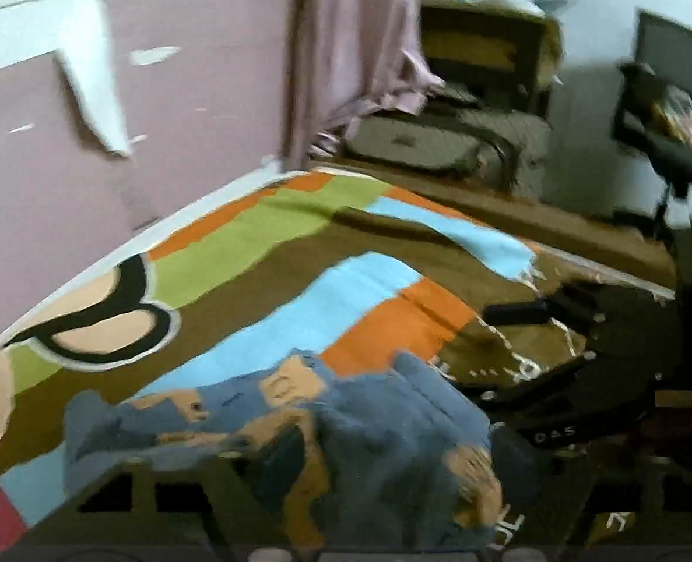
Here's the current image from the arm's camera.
Operator: Distance from the bag near x=439, y=141 to the office chair near x=684, y=52?
[A] 85.7 centimeters [B] 139.6 centimeters
Robot: [B] 139.6 centimeters
Operator: the camera and the bedspread near x=288, y=251 less than 60 centimeters apart?
[A] Yes [B] No
Robot: [A] Yes
Operator: what is the distance from camera to the office chair near x=684, y=52 minus the distance to the spot at x=62, y=484
[A] 59.7 centimeters [B] 142.5 centimeters [C] 220.2 centimeters [D] 92.2 centimeters
Robot: [D] 92.2 centimeters
Operator: does the spot at x=198, y=235 exceed 80 centimeters in distance from the camera
[A] No [B] Yes
Robot: [A] No
Operator: In this picture, how far from the camera is the bag near x=439, y=141?
[A] 34.3 centimeters [B] 65.7 centimeters
Robot: [B] 65.7 centimeters
